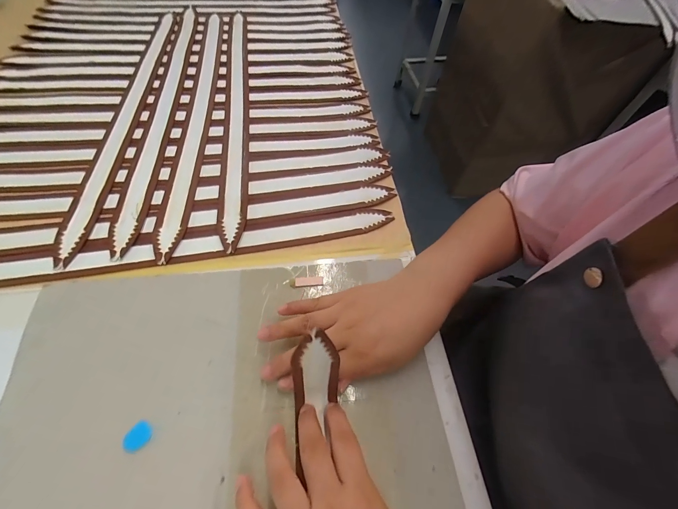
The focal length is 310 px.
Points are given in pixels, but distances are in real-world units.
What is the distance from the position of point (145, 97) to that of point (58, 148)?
0.461 feet

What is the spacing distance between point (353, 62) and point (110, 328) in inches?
21.56

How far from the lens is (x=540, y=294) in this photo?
25.4 cm

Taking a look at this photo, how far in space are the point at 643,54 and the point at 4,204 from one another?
1482 millimetres

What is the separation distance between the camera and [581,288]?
22.6 centimetres

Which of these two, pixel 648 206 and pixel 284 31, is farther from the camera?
pixel 284 31

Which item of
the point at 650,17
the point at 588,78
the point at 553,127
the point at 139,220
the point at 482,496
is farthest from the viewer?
the point at 553,127

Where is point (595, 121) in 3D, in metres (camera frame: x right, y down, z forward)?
(0.955, -0.494, 1.170)

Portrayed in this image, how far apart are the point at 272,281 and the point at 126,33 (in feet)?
1.95

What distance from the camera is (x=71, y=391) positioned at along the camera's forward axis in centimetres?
26.6

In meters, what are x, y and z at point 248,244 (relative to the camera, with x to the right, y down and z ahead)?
(-0.101, -0.011, 0.351)

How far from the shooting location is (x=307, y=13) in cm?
66.7

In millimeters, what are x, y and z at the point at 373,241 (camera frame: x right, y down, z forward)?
(40, -16, 366)

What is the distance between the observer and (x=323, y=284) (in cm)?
33.3

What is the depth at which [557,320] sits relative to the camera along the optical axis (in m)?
0.24

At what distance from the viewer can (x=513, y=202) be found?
342 millimetres

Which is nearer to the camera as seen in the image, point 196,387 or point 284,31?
point 196,387

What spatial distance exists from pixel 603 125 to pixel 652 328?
1.39 meters

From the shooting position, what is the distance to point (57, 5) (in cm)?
62.8

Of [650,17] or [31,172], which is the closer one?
[31,172]

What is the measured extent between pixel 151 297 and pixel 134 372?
0.07 m

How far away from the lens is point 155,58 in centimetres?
52.9

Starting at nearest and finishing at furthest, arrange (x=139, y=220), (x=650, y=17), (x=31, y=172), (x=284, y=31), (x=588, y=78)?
(x=139, y=220) → (x=31, y=172) → (x=284, y=31) → (x=650, y=17) → (x=588, y=78)
